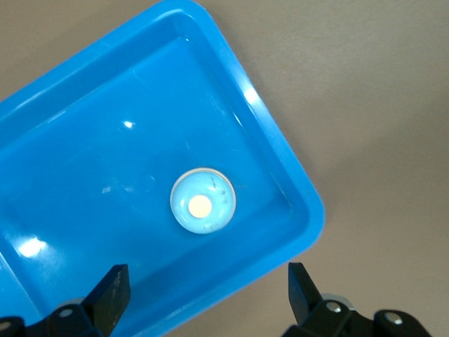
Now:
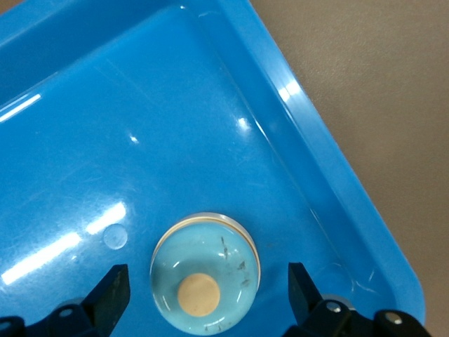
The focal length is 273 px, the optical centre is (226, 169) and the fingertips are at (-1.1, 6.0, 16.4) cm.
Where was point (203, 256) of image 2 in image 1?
[202, 187]
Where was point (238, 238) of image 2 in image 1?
[221, 179]
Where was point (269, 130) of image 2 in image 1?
[241, 117]
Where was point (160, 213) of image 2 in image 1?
[175, 166]
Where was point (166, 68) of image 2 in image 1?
[175, 78]
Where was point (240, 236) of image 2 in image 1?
[222, 178]
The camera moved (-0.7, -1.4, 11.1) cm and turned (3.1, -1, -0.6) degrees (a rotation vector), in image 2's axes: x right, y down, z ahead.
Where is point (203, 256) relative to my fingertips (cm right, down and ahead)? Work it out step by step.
Match in image 1: (202, 187)
Lens distortion: small
With the camera's turn undone = (202, 187) rotated by (-3.1, 1, 0.6) degrees = (206, 202)
Shift in y = 202 - 256 = -54 px
Pixels from centre = 202 - 169 = 33 px
Depth = (focal length * move down - pixels from centre * move ahead) / shift = (273 * (-1.4) - 33 * 11.1) / (-54) = (-382.2 - 366.3) / (-54) = -748.5 / (-54) = 13.9 cm
Right of the camera = (x - centre x) * depth / focal length = (203 - 226) * 13.9 / 273 = -1.2 cm
Down from the camera = (y - centre y) * depth / focal length = (256 - 169) * 13.9 / 273 = 4.4 cm
Offset = (right, down, depth) - fingertips = (-1.2, 4.4, 13.9) - (-1.1, 6.0, 16.4) = (-0.1, -1.6, -2.5) cm
If I closed now, would that point be between the fingertips? maybe
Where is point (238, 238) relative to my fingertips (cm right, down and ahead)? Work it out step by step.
Match in image 1: (221, 179)
Lens distortion: small
With the camera's turn undone = (221, 179) rotated by (-3.1, 1, 0.6) degrees = (226, 194)
Shift in y = 194 - 238 = -44 px
Pixels from centre = 194 - 169 = 25 px
Depth = (focal length * move down - pixels from centre * move ahead) / shift = (273 * (-1.4) - 25 * 11.1) / (-44) = (-382.2 - 277.5) / (-44) = -659.7 / (-44) = 15.0 cm
Right of the camera = (x - centre x) * depth / focal length = (238 - 226) * 15.0 / 273 = 0.7 cm
Down from the camera = (y - centre y) * depth / focal length = (238 - 169) * 15.0 / 273 = 3.8 cm
Offset = (right, down, depth) - fingertips = (0.7, 3.8, 15.0) - (-1.1, 6.0, 16.4) = (1.8, -2.2, -1.4) cm
If I closed now, would that point be between the fingertips? no
